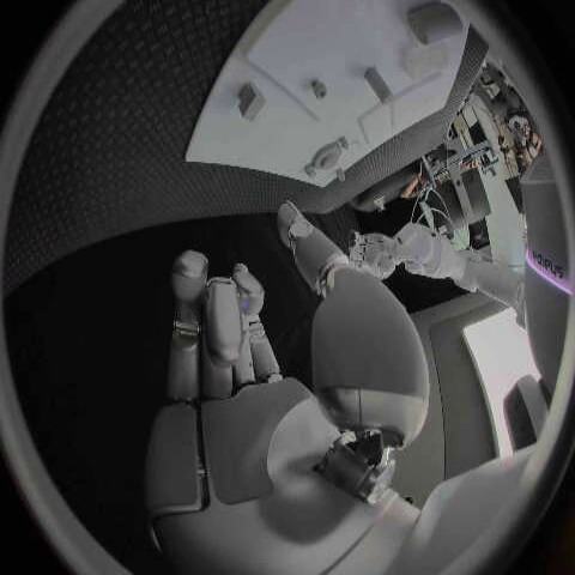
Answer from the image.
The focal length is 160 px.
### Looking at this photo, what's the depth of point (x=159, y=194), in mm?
163 millimeters

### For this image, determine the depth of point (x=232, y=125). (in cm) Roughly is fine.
14 centimeters

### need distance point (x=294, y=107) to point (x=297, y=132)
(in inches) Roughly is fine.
2 inches

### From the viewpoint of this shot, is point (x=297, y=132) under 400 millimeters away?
yes

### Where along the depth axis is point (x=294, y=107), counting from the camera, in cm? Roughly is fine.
15 centimeters

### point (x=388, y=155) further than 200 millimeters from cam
yes

